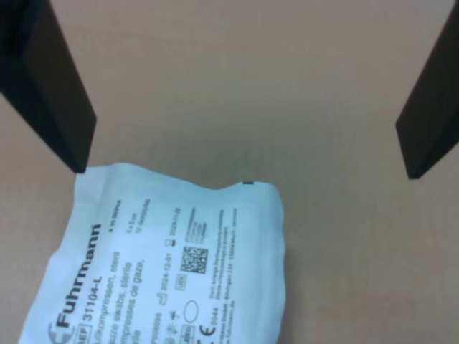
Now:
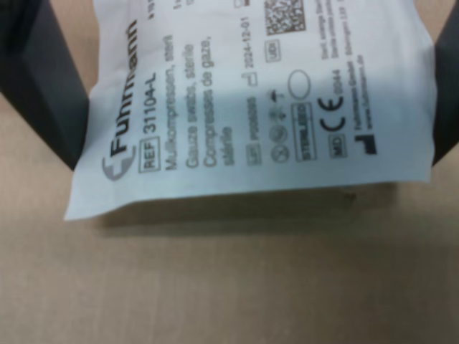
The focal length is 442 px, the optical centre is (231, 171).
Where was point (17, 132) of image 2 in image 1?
[4, 295]
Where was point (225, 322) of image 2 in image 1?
out of view
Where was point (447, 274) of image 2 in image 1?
out of view
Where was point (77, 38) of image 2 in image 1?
[55, 215]
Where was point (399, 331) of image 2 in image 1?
out of view
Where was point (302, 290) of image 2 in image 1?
out of view
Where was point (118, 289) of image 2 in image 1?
out of view
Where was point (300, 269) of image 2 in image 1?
out of view
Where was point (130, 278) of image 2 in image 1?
out of view
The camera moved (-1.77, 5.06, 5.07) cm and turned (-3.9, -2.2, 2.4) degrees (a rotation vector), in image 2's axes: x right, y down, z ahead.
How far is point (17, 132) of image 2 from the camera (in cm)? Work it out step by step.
In image 1: (4, 295)
Lens distortion: small
With the camera's turn undone = (4, 295) rotated by (3.9, 2.2, -2.4) degrees = (33, 270)
Parallax in y = 270 - 132 = 138 px
Pixels from centre = 270 - 171 = 99 px
Depth = (focal length * move down - pixels from centre * move ahead) / parallax = (442 * 5.06 - 99 * 5.07) / 138 = (2236.52 - 501.93) / 138 = 1734.59 / 138 = 12.6 cm
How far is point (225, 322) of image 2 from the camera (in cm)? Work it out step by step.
In image 1: out of view, so can't triangulate
Depth ~ 10.6 cm
